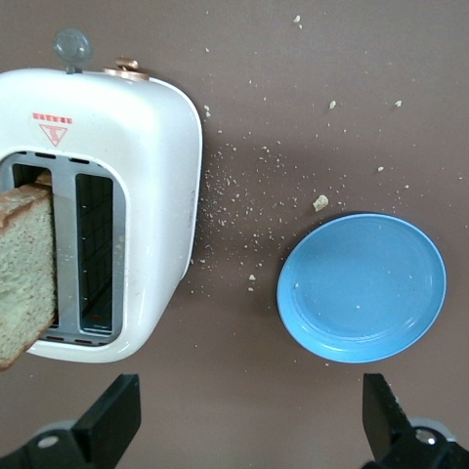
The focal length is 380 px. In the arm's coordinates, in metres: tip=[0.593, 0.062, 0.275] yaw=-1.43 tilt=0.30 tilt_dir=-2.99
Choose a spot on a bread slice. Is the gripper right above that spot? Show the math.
Bread slice: pixel (5, 275)
Going straight down, the gripper lands at: (265, 198)
Offset right in the picture ~ -0.154 m
Offset up in the picture ~ 0.016 m (as if seen from straight overhead; perspective puts the point's pixel below the landing spot)
Picture right, in the arm's axes = (cos(yaw), sin(yaw)) = (cos(-1.43), sin(-1.43)) = (0.140, -0.990)
Picture up, in the arm's axes = (-sin(yaw), cos(yaw)) = (0.990, 0.140)
Move = offset right * picture right + offset up * picture up = -0.154 * (0.140, -0.990) + 0.016 * (0.990, 0.140) = (-0.006, 0.155) m
Target = tip + move = (0.593, 0.062) + (-0.006, 0.155) = (0.587, 0.217) m
Distance to move = sqrt((-0.006)**2 + 0.155**2) = 0.155 m
Lined up (within 0.02 m)? 0.155 >= 0.02, so no
